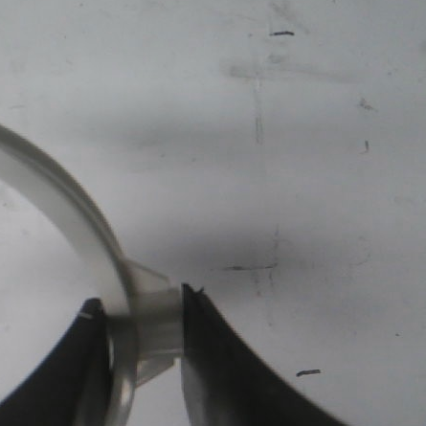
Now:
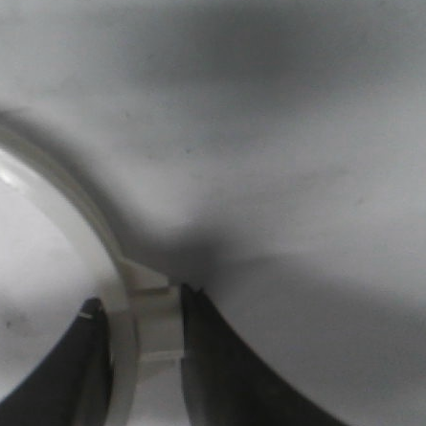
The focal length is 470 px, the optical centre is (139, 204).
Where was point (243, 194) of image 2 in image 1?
[110, 153]
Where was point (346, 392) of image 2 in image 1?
[155, 247]
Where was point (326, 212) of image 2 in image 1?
[145, 162]
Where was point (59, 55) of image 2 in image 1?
[35, 89]
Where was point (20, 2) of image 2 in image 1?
[20, 67]
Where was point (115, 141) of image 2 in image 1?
[56, 126]
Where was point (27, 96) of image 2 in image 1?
[20, 105]
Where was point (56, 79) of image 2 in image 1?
[32, 99]
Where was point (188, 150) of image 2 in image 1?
[87, 132]
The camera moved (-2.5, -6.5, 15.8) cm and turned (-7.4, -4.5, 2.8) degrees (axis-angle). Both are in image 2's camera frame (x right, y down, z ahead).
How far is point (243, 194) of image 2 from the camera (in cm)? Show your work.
Match in image 1: (110, 153)
Lens distortion: small
Without the rotation = (110, 153) rotated by (7.4, 4.5, -2.8) degrees = (143, 91)
Shift in y = 91 - 194 = -103 px
Pixels from centre = 91 - 204 = -113 px
Depth = (focal length · move down - pixels from centre · move ahead) / shift = (470 · (-6.5) - (-113) · 15.8) / (-103) = (-3055 - (-1785.4)) / (-103) = -1269.6 / (-103) = 12.3 cm
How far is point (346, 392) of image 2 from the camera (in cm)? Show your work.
Match in image 1: (155, 247)
Lens distortion: small
Without the rotation = (155, 247) rotated by (7.4, 4.5, -2.8) degrees = (193, 184)
Shift in y = 184 - 392 = -208 px
Pixels from centre = 184 - 204 = -20 px
Depth = (focal length · move down - pixels from centre · move ahead) / shift = (470 · (-6.5) - (-20) · 15.8) / (-208) = (-3055 - (-316)) / (-208) = -2739 / (-208) = 13.2 cm
